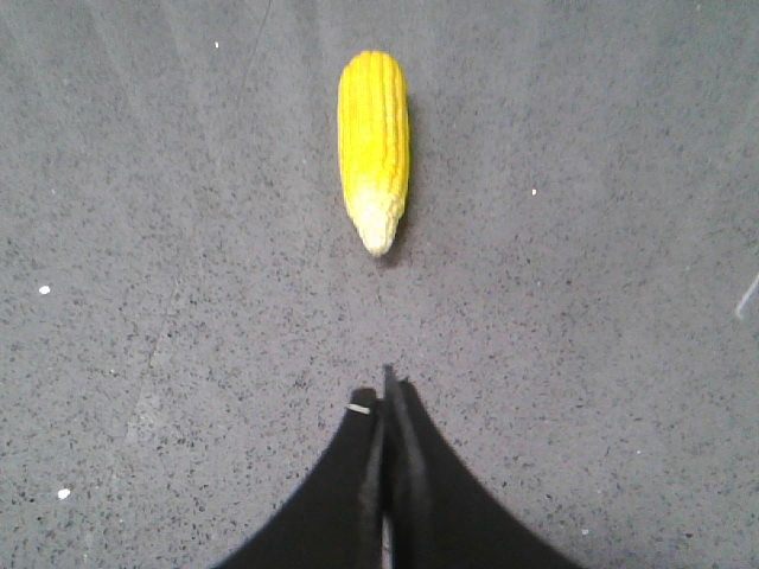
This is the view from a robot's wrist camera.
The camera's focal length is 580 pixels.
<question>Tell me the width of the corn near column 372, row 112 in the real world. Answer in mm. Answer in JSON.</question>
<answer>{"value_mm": 46}</answer>
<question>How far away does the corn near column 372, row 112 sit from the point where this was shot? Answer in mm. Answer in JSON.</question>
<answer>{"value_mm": 390}</answer>
